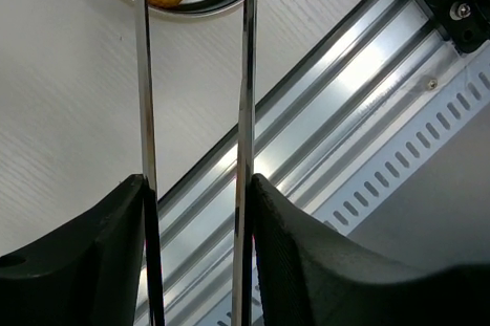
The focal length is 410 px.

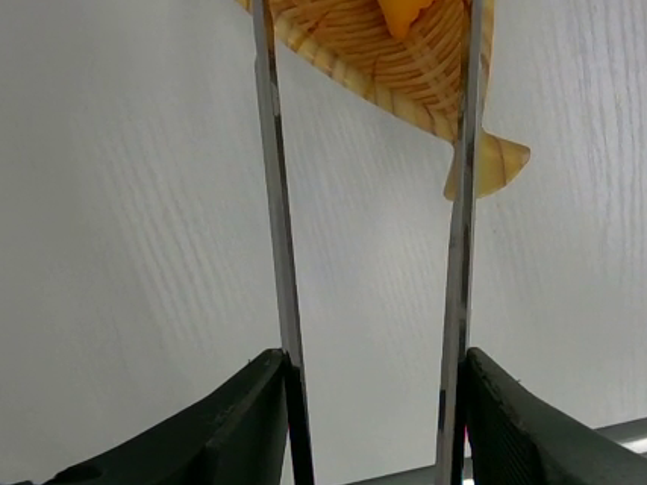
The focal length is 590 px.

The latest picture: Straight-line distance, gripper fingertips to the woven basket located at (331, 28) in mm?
126 millimeters
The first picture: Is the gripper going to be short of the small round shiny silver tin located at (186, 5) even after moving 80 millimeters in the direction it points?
yes
